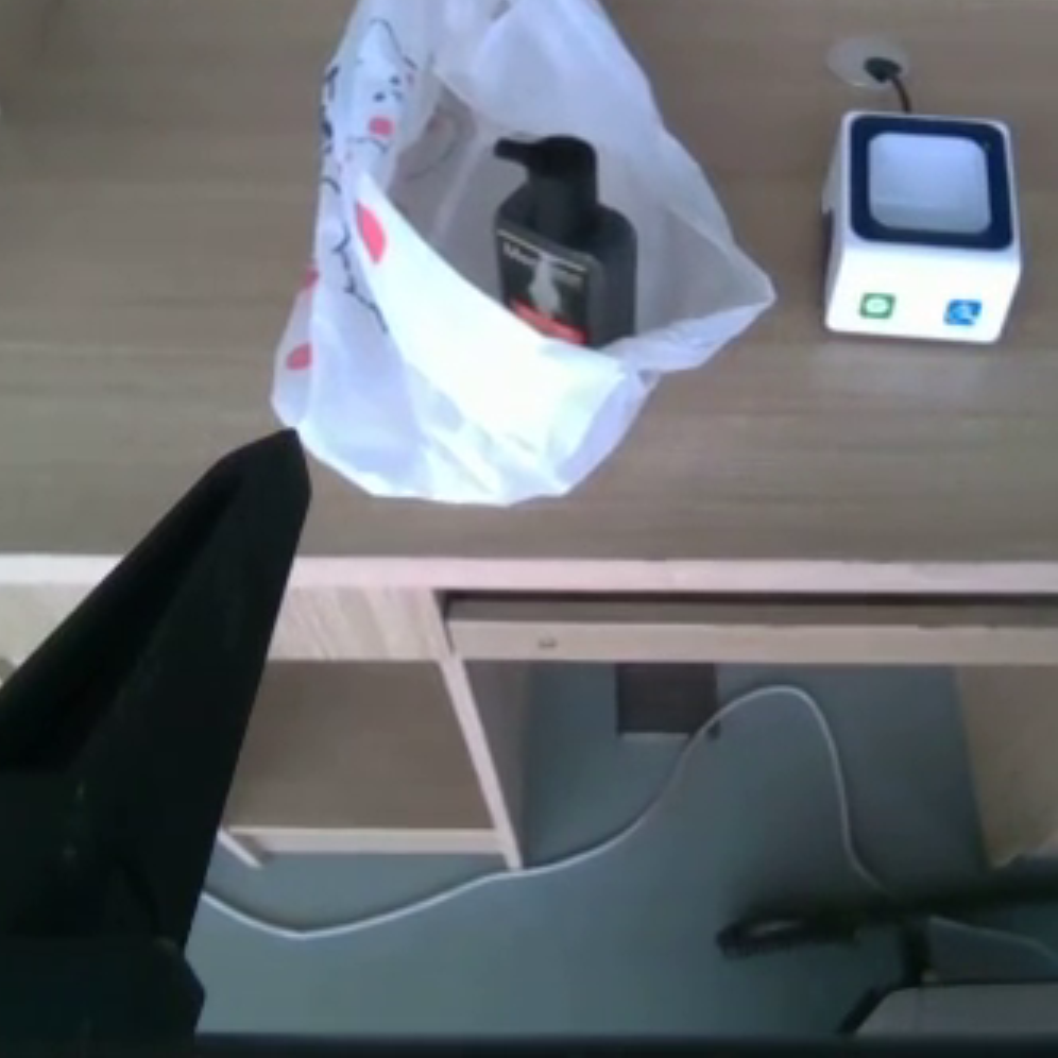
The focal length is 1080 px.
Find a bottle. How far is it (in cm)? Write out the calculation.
Position in the image: (565, 234)
Edges: (498, 242), (635, 242)
Apparent size = 635 - 498 = 137 px
True size ≈ 6.5 cm
Depth = focal length * true size / apparent size = 1080 * 6.5 / 137 = 51.2 cm
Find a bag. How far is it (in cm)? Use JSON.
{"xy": [454, 406], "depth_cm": 47.5}
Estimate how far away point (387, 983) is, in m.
1.067
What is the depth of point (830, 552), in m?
0.512
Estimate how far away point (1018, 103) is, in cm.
71.3
